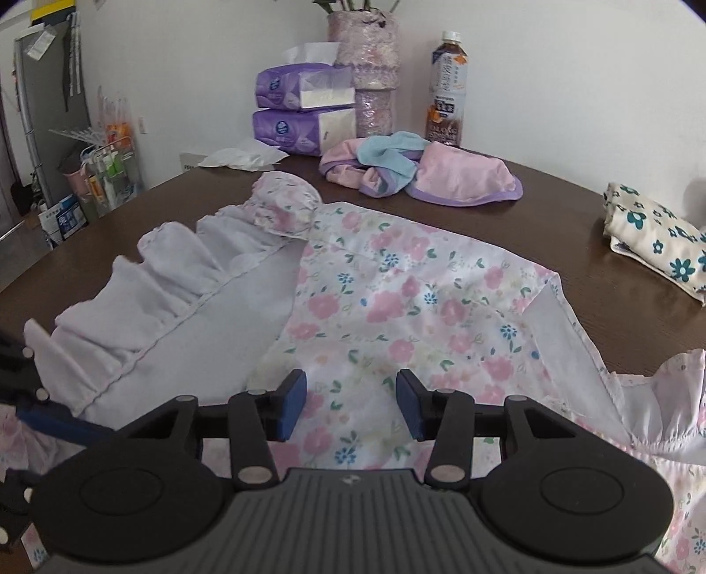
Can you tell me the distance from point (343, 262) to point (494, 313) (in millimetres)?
112

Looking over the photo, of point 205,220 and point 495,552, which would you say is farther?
point 205,220

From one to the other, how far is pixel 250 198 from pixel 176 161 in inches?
44.92

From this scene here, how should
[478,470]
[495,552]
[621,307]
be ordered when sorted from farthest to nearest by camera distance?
[621,307] → [478,470] → [495,552]

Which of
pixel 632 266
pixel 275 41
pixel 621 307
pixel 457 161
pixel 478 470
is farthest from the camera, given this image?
pixel 275 41

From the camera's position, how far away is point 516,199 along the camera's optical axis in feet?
1.191

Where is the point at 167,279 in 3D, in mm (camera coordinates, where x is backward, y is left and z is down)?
(-222, 141, -15)

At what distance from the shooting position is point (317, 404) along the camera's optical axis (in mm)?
163

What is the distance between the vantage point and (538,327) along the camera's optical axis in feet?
0.634

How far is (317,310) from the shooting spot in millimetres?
210

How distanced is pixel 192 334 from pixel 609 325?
305 mm

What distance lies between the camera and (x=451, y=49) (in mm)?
395

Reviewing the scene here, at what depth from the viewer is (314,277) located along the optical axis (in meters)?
0.230

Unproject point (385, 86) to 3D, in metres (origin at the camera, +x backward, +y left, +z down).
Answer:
(-0.471, -0.054, -0.356)

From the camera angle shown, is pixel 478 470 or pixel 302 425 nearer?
pixel 478 470

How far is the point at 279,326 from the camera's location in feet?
0.664

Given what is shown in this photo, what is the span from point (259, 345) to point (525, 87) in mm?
554

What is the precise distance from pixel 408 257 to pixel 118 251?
29.3cm

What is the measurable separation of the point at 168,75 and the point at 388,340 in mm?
1304

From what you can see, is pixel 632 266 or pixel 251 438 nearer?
pixel 251 438

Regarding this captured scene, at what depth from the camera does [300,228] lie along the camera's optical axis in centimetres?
26.8

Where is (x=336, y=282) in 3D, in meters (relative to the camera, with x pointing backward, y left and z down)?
(-0.226, 0.012, -0.011)

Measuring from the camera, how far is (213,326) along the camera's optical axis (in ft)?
0.658
